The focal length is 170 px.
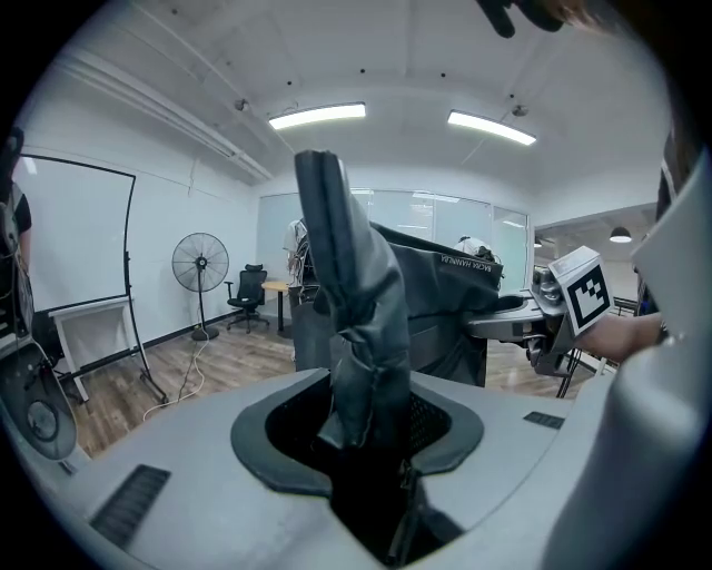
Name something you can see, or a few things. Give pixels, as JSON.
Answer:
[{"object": "bunched dark fabric", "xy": [350, 313]}]

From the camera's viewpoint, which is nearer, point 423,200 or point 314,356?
point 314,356

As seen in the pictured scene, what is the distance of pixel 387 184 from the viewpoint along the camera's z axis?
271.3cm

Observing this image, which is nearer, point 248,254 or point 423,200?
point 423,200

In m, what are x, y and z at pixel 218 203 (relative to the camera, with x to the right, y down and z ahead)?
(-2.412, -1.408, 2.271)

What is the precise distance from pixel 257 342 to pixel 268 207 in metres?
2.583

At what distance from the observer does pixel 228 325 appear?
7.714 feet

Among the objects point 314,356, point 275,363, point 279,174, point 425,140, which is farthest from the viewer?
point 279,174

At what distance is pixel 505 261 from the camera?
2.580 meters

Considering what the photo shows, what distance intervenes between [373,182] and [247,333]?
329.9cm

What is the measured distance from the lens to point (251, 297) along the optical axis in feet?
9.181

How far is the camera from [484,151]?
2.333 meters

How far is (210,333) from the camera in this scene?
200.5 cm

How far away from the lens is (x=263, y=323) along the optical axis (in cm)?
273.2

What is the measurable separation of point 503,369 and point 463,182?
310.6cm

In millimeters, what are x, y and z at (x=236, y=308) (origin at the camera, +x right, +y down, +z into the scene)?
(-2456, 514, 2976)

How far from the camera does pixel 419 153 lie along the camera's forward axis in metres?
2.546

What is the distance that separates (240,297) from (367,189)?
120.31 inches
